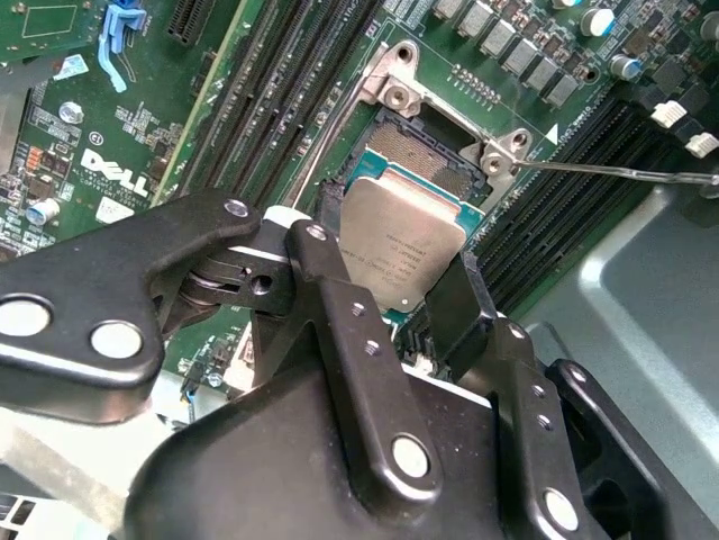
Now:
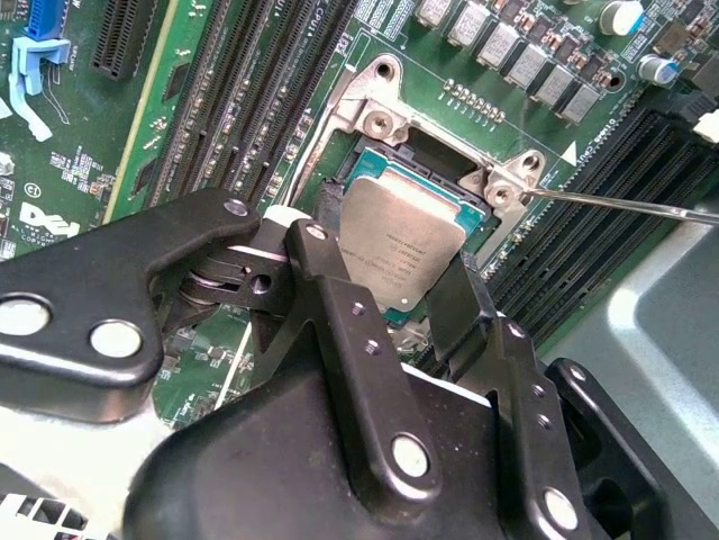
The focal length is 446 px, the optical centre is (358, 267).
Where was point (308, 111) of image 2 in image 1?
[338, 84]
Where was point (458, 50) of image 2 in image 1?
[466, 40]
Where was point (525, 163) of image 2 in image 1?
[515, 140]
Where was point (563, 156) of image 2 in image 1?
[547, 136]
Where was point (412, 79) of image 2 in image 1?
[427, 62]
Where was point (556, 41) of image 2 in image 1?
[545, 38]
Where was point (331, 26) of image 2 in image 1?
[365, 13]
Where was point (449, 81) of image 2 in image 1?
[457, 66]
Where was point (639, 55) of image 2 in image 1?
[611, 54]
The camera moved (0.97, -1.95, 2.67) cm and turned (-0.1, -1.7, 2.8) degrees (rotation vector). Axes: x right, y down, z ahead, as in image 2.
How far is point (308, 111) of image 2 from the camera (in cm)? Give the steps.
In image 1: (338, 84)
Lens distortion: small
With the camera's turn undone = (338, 84) rotated by (0.1, 1.7, -2.8) degrees = (342, 84)
Parallax in x = 342 − 308 = 34 px
Pixels from centre = 342 − 358 = -16 px
Depth = (focal length × move right − pixels from centre × move ahead) ÷ parallax = (446 × 0.97 − (-16) × 2.67) ÷ 34 = (432.62 − (-42.72)) ÷ 34 = 475.34 ÷ 34 = 14.0 cm
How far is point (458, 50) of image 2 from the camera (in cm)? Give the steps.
In image 1: (466, 40)
Lens distortion: small
With the camera's turn undone = (466, 40) rotated by (0.1, 1.7, -2.8) degrees = (469, 32)
Parallax in y = 32 − 50 = -18 px
Pixels from centre = 32 − 267 = -235 px
Depth = (focal length × move down − pixels from centre × move ahead) ÷ parallax = (446 × (-1.95) − (-235) × 2.67) ÷ (-18) = (-869.7 − (-627.45)) ÷ (-18) = -242.25 ÷ (-18) = 13.5 cm
